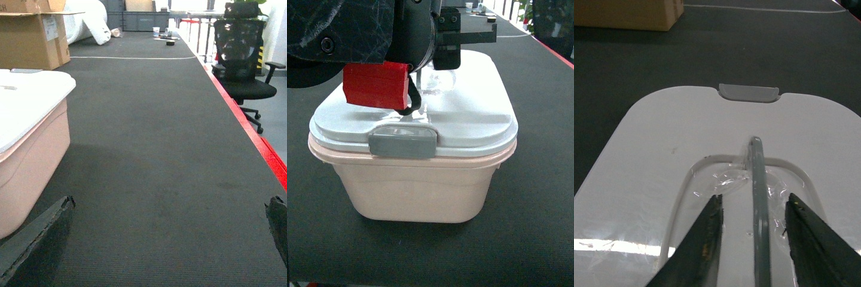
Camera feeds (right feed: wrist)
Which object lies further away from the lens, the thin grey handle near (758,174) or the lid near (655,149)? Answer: The lid
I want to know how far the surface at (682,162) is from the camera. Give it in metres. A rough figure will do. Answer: 0.17 metres
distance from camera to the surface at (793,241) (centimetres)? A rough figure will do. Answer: 9 centimetres
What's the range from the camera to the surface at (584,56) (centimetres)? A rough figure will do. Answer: 72 centimetres
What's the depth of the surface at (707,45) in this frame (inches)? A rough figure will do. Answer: 31 inches
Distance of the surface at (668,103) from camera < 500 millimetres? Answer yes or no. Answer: Yes
